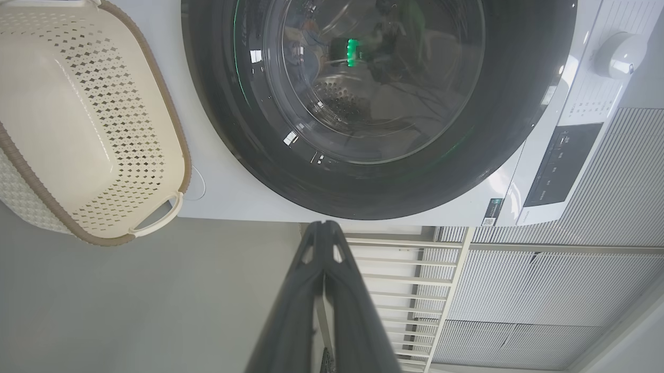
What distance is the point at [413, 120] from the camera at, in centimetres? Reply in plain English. The point at [413, 120] sits 39 centimetres from the camera.
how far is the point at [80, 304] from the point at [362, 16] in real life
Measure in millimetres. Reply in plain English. Between the point at [362, 16] and the point at [80, 304], the distance is 613 millimetres.
